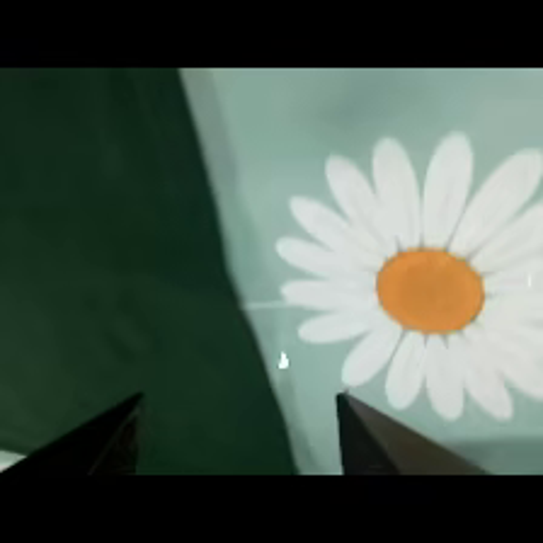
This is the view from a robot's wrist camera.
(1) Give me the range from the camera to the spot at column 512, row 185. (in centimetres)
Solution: 17 centimetres
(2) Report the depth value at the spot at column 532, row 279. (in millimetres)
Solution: 186 millimetres
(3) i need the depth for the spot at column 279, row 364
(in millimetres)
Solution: 259 millimetres
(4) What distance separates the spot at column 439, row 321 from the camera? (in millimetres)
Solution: 209 millimetres
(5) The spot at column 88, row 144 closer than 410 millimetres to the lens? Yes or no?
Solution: yes
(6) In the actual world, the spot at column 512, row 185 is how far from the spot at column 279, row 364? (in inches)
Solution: 5 inches
